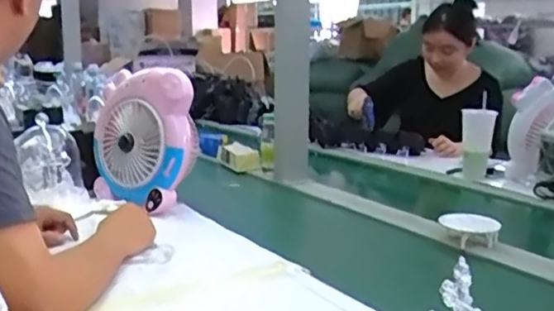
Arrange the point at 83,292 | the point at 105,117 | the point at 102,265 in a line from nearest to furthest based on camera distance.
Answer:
the point at 83,292 < the point at 102,265 < the point at 105,117

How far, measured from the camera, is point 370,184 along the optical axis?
1793 mm

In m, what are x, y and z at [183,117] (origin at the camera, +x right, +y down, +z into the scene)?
(-0.192, -0.078, 1.203)

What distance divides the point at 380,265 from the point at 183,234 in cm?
38.3

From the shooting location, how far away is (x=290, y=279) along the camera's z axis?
0.872m

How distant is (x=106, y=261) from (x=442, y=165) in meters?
1.056

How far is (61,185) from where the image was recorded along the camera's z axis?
4.062 feet

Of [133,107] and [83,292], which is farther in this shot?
[133,107]

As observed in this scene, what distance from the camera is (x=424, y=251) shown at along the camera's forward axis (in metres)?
1.039

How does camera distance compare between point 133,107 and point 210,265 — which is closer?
point 210,265

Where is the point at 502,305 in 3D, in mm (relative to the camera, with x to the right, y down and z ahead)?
(369, 246, 966)

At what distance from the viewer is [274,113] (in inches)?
61.28

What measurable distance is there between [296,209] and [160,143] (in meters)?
0.418

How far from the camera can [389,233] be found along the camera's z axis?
1.138 meters

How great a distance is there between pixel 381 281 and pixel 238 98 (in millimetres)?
1801

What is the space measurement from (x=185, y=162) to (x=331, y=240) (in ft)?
1.207

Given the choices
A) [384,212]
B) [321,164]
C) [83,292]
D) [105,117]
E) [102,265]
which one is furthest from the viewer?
[321,164]

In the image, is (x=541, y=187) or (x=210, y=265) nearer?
(x=210, y=265)

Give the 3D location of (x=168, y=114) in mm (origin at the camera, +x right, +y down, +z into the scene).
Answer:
(-223, -84, 1208)

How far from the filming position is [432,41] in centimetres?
210.1

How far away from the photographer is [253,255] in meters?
0.979

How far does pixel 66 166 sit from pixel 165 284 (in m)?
0.465

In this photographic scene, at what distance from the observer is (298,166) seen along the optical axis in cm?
151.5
